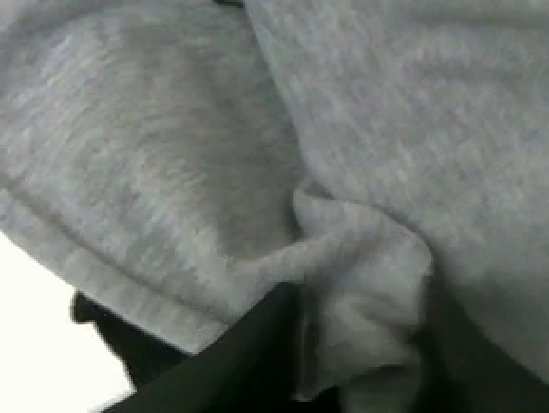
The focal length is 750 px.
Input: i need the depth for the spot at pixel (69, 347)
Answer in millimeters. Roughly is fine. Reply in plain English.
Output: In camera coordinates, the spot at pixel (69, 347) has a depth of 349 mm.
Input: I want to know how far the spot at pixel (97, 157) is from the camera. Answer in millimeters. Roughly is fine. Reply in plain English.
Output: The picture puts the spot at pixel (97, 157) at a depth of 155 mm.
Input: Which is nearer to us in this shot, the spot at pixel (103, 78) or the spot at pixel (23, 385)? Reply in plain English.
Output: The spot at pixel (103, 78) and the spot at pixel (23, 385) differ in depth, and the closer of them is the spot at pixel (103, 78).
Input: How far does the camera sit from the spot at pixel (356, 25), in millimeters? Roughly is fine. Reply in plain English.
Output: The distance between the camera and the spot at pixel (356, 25) comes out to 156 mm.
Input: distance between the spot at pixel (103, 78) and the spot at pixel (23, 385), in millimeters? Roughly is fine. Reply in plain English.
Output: Taking depth into account, the spot at pixel (103, 78) and the spot at pixel (23, 385) are 250 mm apart.
